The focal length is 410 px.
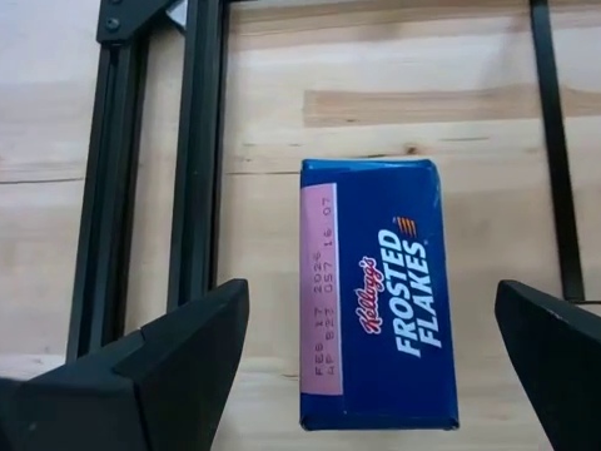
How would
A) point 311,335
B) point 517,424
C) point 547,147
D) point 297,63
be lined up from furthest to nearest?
1. point 297,63
2. point 547,147
3. point 517,424
4. point 311,335

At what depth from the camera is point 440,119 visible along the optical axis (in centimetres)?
23.5

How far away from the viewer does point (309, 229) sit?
0.364 feet

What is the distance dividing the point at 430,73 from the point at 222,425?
237 mm

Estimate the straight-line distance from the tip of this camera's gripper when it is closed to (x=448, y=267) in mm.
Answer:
126

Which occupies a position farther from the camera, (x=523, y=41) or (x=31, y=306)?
(x=31, y=306)

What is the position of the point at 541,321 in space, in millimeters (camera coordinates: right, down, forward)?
(51, 20, 81)

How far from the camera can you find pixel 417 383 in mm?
98

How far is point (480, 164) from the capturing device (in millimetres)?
225

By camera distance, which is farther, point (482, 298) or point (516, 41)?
point (516, 41)

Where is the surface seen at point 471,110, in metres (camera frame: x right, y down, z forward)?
(0.102, -0.068, 0.232)

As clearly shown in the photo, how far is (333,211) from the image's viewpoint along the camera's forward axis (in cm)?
11.0

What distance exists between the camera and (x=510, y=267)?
0.212 m

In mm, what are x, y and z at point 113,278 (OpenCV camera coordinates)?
(-105, 30, 239)

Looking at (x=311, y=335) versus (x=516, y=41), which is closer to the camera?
(x=311, y=335)

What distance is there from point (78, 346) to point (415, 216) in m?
0.207

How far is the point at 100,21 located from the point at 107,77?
0.037 m

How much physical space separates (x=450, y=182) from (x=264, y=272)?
0.119 m

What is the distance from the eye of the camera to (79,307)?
0.234 m

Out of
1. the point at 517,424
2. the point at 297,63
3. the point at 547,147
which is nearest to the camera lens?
the point at 517,424

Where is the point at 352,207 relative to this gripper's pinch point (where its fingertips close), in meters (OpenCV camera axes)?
(-0.007, -0.025, 0.001)

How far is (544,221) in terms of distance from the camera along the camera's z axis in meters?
0.213

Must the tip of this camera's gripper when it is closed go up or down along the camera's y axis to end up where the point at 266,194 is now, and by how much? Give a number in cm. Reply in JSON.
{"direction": "up", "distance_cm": 3.8}

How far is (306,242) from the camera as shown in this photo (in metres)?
0.111

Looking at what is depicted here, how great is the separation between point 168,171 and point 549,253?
229mm

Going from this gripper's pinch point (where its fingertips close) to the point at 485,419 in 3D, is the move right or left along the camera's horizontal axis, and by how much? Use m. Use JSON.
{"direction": "right", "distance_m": 0.075}
